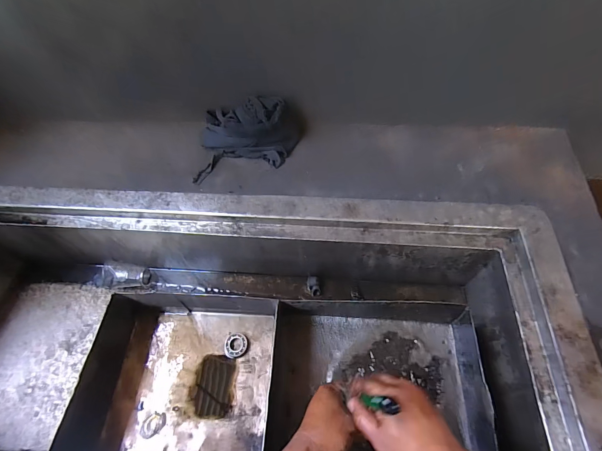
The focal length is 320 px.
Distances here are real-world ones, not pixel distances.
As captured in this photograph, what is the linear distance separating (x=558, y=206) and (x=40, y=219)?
97.5cm

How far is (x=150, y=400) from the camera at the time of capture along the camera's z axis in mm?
626

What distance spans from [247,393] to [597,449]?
0.517 m

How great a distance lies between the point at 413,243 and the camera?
0.583m

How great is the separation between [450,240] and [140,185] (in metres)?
0.603

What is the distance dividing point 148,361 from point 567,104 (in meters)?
0.962

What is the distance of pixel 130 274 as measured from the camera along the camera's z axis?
730 mm

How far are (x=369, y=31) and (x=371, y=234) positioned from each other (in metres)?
0.399

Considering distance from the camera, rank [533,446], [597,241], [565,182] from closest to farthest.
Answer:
[533,446] < [597,241] < [565,182]

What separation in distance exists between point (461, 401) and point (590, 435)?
20.2cm

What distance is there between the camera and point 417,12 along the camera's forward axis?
60.7cm

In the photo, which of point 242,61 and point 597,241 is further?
point 242,61

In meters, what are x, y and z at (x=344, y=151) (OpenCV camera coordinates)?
(0.088, -0.152, 0.662)

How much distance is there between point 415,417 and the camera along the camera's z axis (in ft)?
1.263

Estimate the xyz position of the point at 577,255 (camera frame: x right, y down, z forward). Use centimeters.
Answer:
(44.3, 4.8, 52.1)

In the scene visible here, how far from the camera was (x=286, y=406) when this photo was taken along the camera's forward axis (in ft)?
1.967

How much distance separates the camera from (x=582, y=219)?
544 millimetres

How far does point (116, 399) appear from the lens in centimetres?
61.6

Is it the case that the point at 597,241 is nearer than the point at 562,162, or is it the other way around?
the point at 597,241

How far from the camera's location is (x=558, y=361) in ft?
1.483

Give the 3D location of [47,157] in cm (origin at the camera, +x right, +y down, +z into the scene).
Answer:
(-55.6, -14.9, 71.2)

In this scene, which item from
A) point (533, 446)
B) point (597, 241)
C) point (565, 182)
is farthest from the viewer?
point (565, 182)

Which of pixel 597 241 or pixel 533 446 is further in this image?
pixel 597 241
